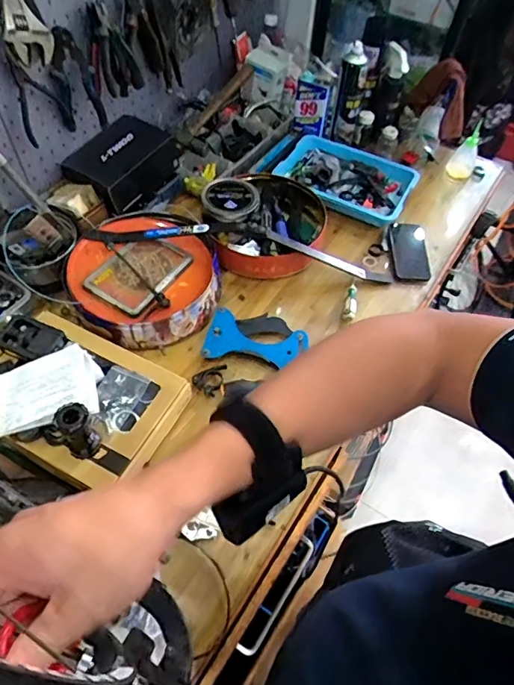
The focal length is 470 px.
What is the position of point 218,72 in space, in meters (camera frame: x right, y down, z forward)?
(-0.099, -0.699, 1.203)

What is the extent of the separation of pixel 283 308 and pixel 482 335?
639 millimetres

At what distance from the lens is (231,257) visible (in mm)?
982

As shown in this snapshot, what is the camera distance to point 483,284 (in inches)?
85.51

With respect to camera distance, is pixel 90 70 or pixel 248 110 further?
pixel 248 110

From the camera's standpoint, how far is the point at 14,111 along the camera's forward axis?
836 mm

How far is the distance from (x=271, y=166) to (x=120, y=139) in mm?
400

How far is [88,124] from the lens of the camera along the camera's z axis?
0.978 metres

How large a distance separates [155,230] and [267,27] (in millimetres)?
770

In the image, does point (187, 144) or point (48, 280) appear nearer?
point (48, 280)

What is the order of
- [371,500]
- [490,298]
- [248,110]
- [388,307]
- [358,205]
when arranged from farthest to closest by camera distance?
[490,298] > [371,500] > [248,110] > [358,205] > [388,307]

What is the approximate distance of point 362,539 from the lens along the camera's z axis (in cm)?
49.9

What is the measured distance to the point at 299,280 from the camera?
103.0cm

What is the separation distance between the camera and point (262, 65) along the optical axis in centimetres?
128.1

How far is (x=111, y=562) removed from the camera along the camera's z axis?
0.241 m

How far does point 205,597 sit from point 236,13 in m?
1.243

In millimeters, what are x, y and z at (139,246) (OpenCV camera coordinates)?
(-234, -191, 928)

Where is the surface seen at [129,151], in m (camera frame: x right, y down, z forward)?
(-0.281, -0.422, 1.027)

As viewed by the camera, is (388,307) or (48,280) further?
(388,307)

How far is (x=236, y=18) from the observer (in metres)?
1.127

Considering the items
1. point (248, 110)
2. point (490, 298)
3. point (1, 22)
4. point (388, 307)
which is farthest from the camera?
point (490, 298)

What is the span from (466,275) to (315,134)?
133.8cm

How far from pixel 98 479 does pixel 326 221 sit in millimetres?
787
